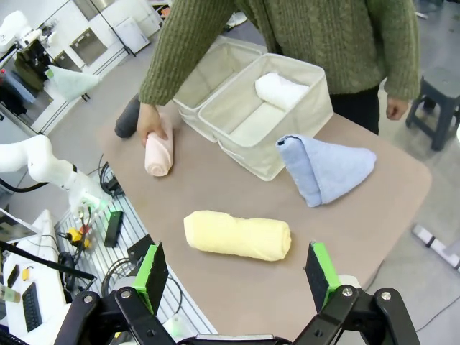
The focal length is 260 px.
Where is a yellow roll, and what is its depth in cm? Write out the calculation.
Pixel: (237, 235)
Opposite edges: (234, 254), (239, 218)
Size in pixels = √((239 − 234)² + (254 − 218)²) = 36 px
True size ≈ 7.7 cm
Depth = focal length × true size ÷ size in pixels = 260 × 7.7 ÷ 36 = 55.6 cm
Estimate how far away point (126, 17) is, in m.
3.437
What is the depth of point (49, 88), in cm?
341.4
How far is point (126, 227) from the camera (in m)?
0.941
